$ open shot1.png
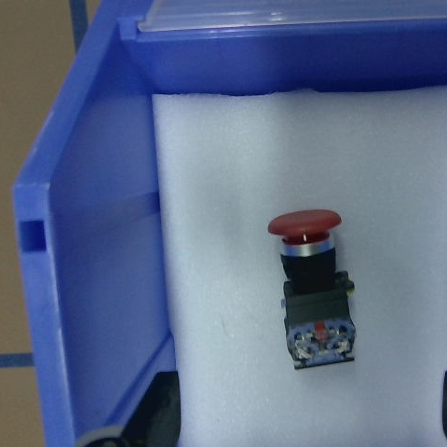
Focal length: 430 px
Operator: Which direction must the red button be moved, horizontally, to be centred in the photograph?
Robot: Left
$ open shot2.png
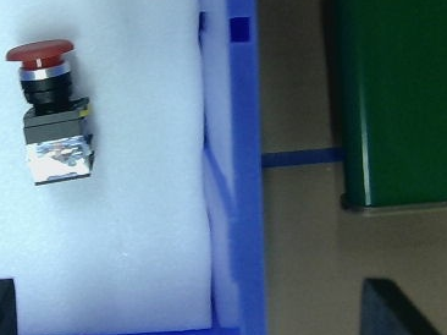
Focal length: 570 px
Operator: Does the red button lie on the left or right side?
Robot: Left
